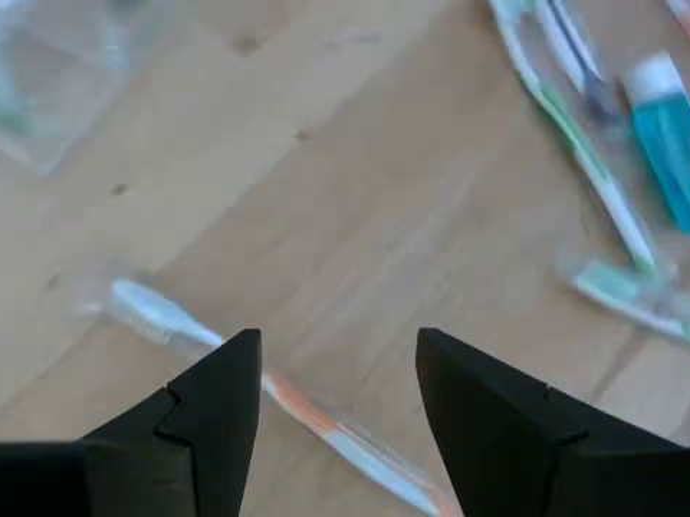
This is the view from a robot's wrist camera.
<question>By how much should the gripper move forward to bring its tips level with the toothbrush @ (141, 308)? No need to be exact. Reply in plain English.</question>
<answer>Close to 7 centimetres.</answer>
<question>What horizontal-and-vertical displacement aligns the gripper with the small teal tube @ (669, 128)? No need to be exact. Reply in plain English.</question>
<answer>Move the gripper 18 centimetres to the right and 4 centimetres up.</answer>
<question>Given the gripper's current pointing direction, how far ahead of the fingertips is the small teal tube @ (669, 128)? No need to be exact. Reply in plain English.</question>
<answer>That'd be 15 centimetres.</answer>
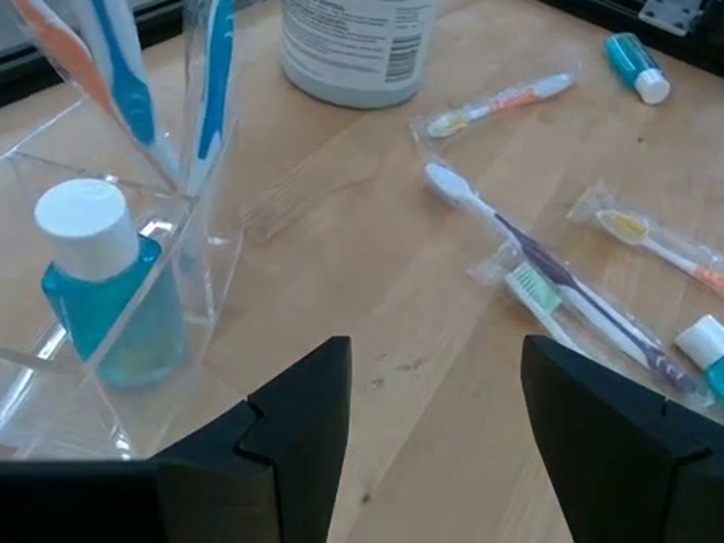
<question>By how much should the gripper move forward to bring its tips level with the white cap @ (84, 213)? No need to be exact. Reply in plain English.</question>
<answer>Close to 4 centimetres.</answer>
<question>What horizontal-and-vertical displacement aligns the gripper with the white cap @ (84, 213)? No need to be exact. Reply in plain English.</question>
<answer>Move the gripper 10 centimetres to the left and 2 centimetres up.</answer>
